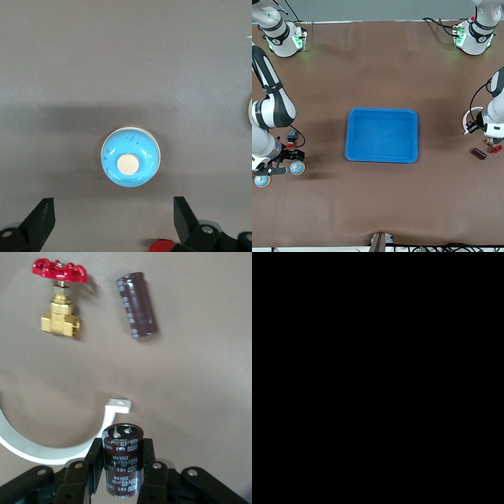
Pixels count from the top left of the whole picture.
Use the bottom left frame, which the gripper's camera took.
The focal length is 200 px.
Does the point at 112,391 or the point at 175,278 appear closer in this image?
the point at 175,278

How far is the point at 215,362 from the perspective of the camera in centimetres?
23.6

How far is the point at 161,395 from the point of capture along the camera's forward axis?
25.1 cm

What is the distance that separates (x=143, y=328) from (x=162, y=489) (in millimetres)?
158

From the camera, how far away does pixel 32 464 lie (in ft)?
0.957

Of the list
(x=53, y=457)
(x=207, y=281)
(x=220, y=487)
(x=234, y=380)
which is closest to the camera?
(x=220, y=487)

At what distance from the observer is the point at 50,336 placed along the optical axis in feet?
0.808

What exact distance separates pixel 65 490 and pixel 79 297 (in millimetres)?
202

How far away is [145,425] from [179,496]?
0.522ft

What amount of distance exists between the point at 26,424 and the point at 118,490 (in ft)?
0.617

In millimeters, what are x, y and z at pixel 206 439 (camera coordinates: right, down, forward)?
(106, 81, 260)

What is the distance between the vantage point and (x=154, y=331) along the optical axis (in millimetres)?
213

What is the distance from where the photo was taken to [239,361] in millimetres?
233

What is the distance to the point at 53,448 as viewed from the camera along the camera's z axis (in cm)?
28.1

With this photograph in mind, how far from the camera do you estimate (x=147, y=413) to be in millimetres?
258

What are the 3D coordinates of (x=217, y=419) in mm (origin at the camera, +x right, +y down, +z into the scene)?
(117, 52, 252)

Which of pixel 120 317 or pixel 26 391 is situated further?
pixel 26 391
